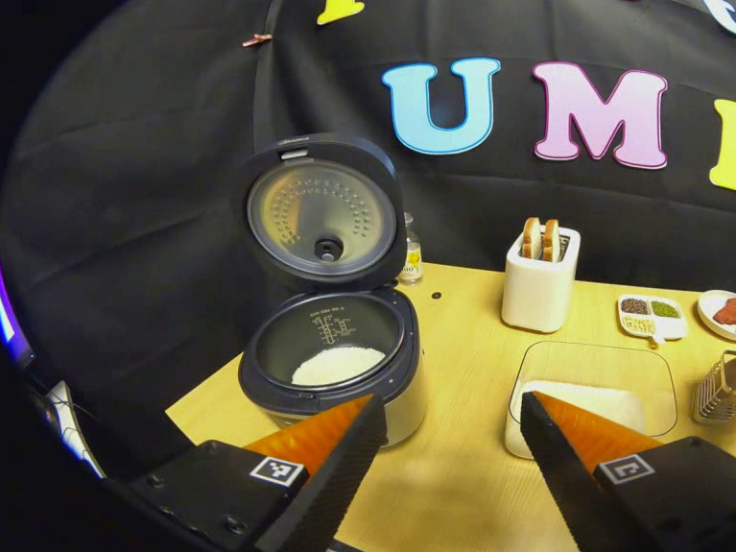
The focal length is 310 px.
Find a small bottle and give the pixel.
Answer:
(411,254)

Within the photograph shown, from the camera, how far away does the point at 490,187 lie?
27.90 inches

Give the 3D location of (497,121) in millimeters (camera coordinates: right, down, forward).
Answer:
(298, -440, 622)

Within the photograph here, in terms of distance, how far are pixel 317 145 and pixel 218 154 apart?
78.7cm

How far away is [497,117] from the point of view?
2.025 ft

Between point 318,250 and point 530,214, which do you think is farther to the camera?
point 530,214

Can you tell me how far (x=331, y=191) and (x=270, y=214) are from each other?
99mm

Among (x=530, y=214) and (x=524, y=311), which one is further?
(x=530, y=214)

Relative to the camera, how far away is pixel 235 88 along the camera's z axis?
32.53 inches

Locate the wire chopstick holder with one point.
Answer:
(719, 395)

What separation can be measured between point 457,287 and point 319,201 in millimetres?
458

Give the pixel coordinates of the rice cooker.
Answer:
(332, 358)

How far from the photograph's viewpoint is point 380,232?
405 millimetres

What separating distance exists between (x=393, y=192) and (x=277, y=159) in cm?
14.4

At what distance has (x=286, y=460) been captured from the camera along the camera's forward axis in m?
0.087

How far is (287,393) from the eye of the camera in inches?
12.34

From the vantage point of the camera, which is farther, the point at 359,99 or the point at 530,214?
the point at 359,99

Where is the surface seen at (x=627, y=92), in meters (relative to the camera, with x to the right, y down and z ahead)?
(0.563, -0.497, 0.393)

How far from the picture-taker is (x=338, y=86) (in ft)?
2.635

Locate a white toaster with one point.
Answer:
(540,281)

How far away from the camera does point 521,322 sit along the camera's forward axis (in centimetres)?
51.4
